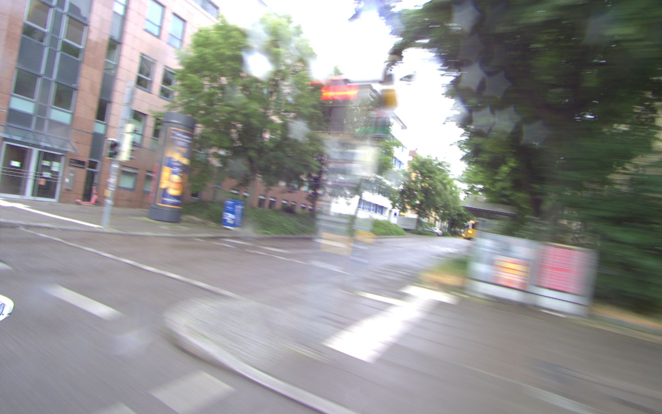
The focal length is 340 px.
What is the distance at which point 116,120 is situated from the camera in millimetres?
19700

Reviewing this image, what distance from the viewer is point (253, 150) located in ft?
57.9

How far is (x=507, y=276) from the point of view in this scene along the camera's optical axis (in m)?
7.60

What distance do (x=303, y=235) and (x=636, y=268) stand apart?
46.8ft

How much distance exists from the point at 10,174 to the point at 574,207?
1277 inches

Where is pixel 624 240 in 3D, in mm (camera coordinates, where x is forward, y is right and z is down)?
(6106, 5233, 425)

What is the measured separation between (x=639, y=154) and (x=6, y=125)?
23.0 m

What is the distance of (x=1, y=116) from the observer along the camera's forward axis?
50.6ft

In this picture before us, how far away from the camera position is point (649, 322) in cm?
627

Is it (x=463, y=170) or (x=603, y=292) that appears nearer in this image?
(x=603, y=292)

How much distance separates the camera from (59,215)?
12.9m

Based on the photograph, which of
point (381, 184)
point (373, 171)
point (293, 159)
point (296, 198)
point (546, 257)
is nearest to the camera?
point (373, 171)

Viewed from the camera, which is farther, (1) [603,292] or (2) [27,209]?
(2) [27,209]

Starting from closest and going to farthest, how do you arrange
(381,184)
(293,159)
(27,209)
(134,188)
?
1. (27,209)
2. (293,159)
3. (134,188)
4. (381,184)

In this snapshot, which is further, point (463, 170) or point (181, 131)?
point (463, 170)

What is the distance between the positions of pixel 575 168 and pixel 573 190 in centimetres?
77

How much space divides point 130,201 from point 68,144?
454 cm

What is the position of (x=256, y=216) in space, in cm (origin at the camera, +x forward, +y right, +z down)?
(1669, -374, 3)

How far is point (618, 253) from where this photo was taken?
6267 millimetres

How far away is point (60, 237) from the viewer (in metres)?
8.44

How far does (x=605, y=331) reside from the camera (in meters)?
6.22

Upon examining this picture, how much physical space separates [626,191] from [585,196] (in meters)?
0.69

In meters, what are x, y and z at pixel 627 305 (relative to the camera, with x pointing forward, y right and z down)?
(7.02, 6.09, 1.78)
